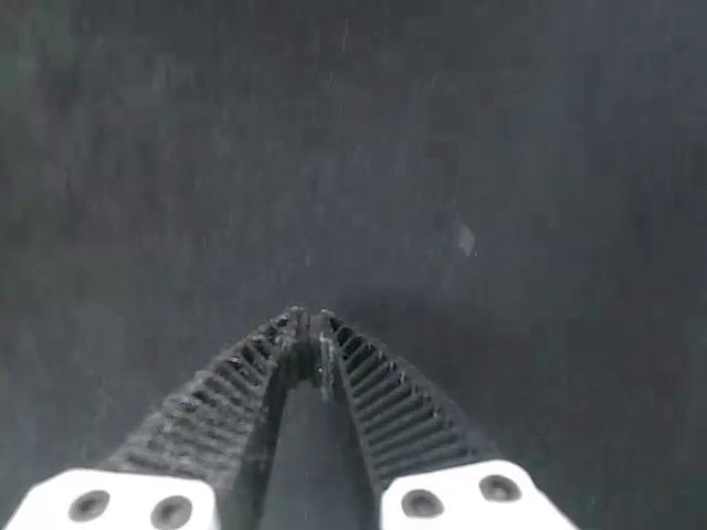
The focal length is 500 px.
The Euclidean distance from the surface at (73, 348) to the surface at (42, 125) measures 6.7cm.
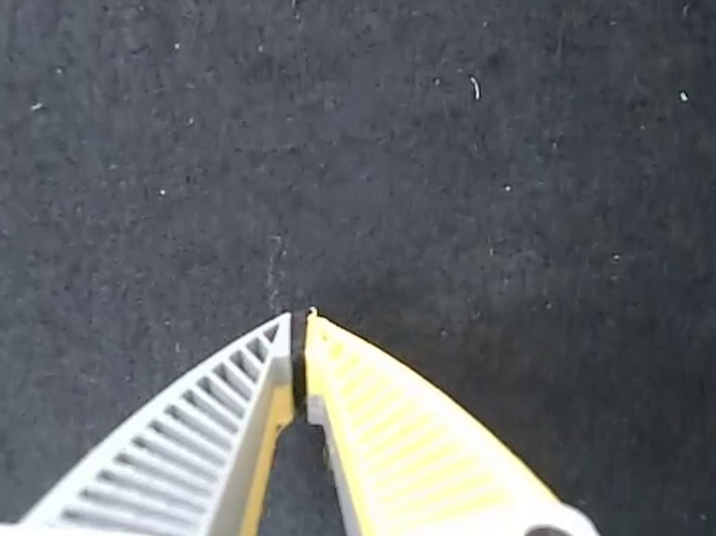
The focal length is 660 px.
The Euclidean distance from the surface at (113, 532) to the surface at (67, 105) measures 9.4cm.
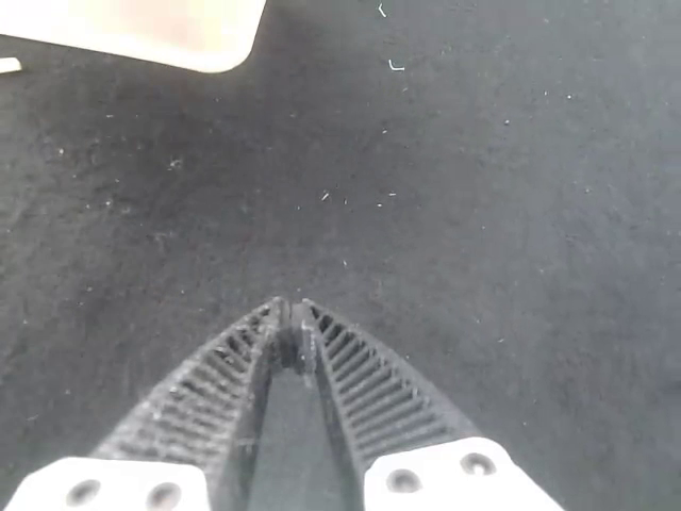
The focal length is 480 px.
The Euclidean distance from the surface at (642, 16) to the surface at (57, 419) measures 30.5cm.
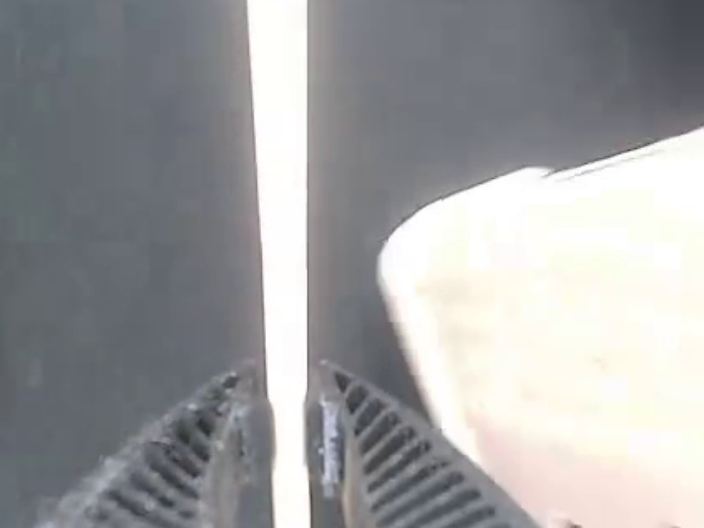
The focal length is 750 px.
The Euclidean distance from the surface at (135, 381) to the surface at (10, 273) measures 4.9cm.
